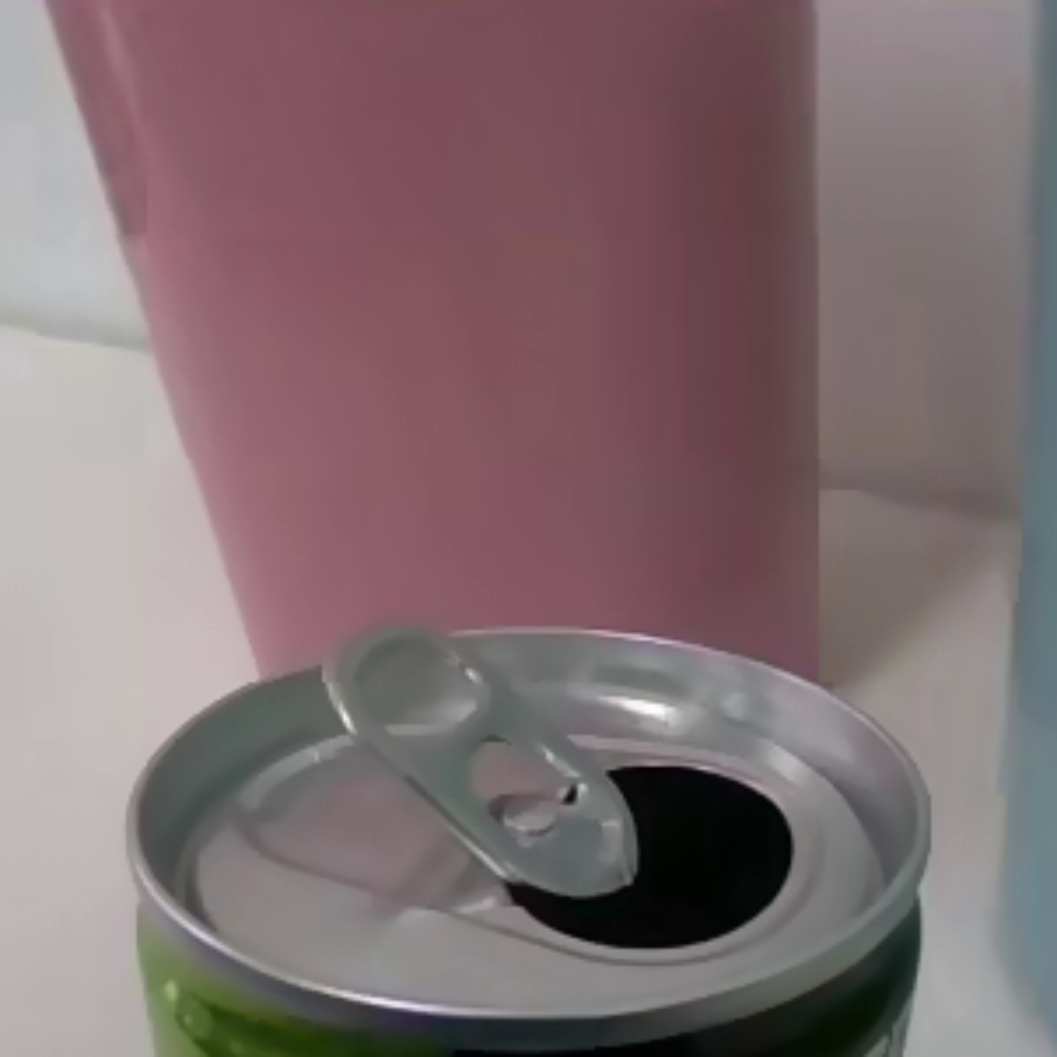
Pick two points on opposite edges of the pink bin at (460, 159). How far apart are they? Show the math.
Real size ~ 14.2 cm
Edges: (101, 163), (815, 160)
Size in pixels = sqrt((815 - 101)**2 + (163 - 160)**2) = 714 px
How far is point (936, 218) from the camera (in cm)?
38.7
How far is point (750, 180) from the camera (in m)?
0.264
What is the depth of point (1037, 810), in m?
0.236
